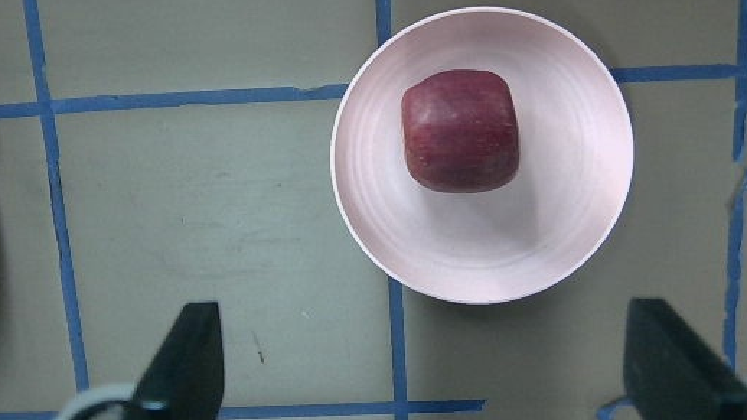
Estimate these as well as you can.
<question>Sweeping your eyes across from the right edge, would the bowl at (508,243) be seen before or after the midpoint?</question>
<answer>before</answer>
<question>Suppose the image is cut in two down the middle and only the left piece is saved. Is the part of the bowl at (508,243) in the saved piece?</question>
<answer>no</answer>
